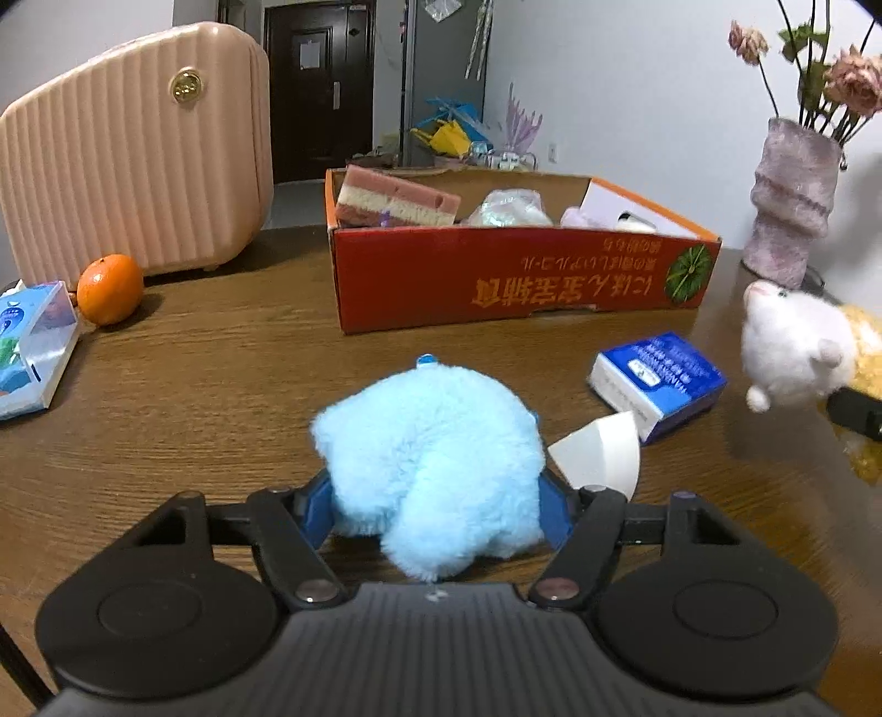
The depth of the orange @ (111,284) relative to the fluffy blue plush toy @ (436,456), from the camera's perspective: farther.
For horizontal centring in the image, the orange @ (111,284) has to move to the right.
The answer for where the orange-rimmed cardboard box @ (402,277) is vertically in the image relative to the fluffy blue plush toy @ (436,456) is up.
